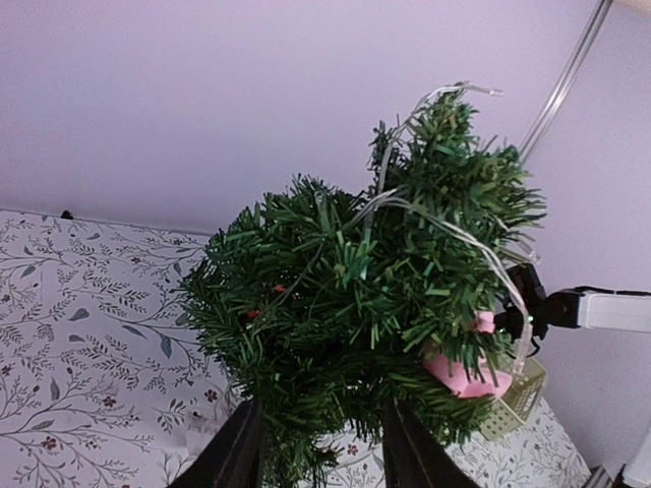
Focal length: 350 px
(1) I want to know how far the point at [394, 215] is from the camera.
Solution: 14.8 centimeters
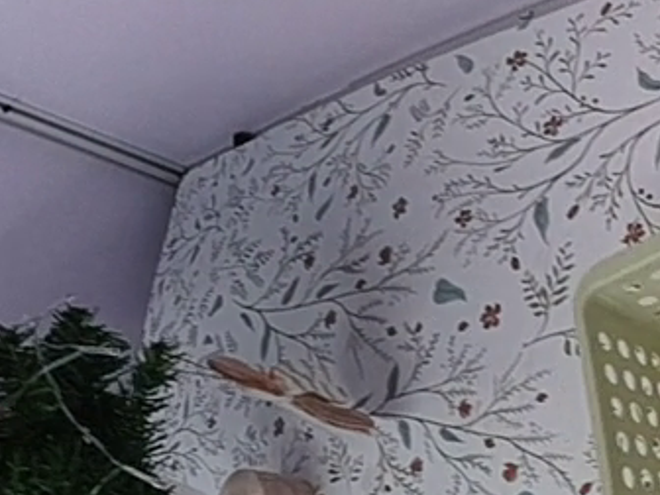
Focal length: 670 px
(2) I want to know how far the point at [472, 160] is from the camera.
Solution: 47.4 centimeters
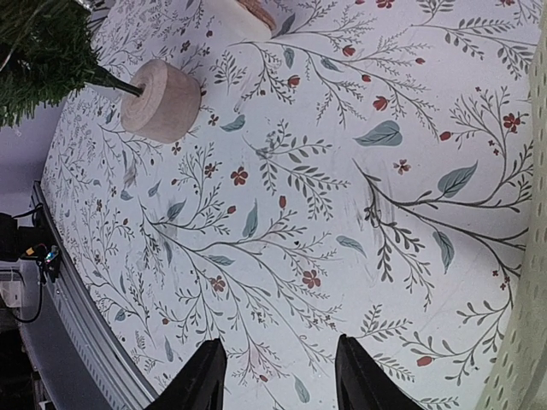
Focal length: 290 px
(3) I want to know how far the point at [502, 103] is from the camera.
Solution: 14.9 centimeters
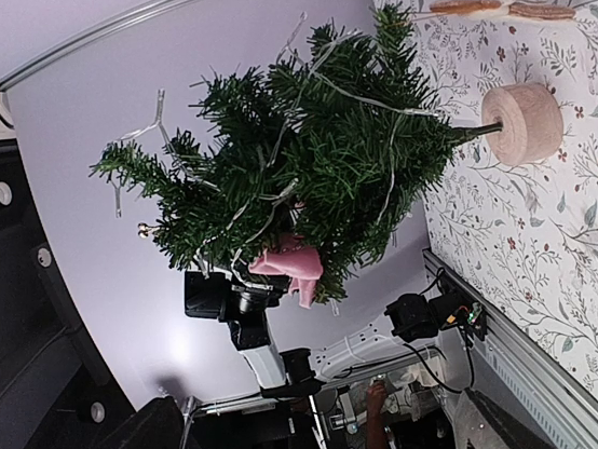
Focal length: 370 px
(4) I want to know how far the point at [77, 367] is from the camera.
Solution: 251.0 centimeters
